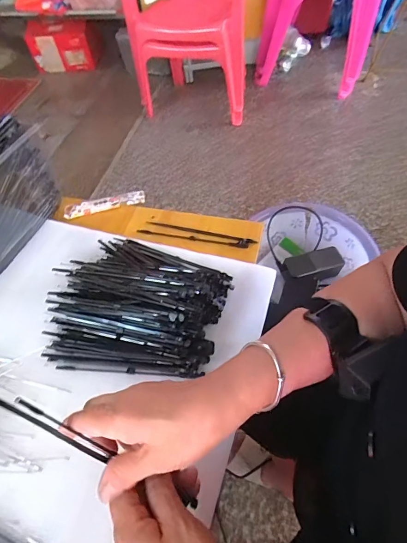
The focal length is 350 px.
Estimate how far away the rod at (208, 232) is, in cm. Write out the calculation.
Edge pixels: (148, 223), (256, 242)
Actual span ≈ 16.9 cm
Apparent span = sqrt((256 - 148)^2 + (242 - 223)^2) = 110 px
Depth = focal length * actual span / apparent span = 350 * 16.9 / 110 = 53.8 cm
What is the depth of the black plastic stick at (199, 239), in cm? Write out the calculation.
Edge pixels: (140, 229), (249, 245)
Actual span ≈ 16.8 cm
Apparent span = sqrt((249 - 140)^2 + (245 - 229)^2) = 110 px
Depth = focal length * actual span / apparent span = 350 * 16.8 / 110 = 53.5 cm
